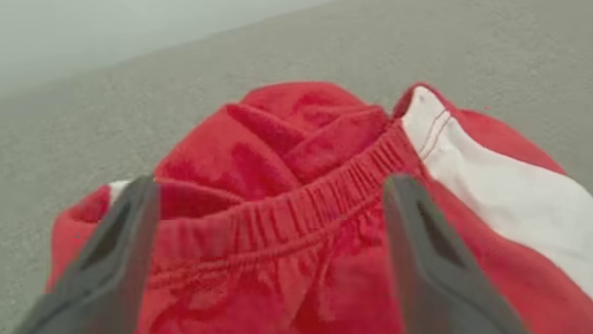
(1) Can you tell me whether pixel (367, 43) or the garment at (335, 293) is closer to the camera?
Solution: the garment at (335, 293)
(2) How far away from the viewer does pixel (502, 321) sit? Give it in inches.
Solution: 3.0 in
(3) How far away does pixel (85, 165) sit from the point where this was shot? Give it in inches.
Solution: 11.6 in
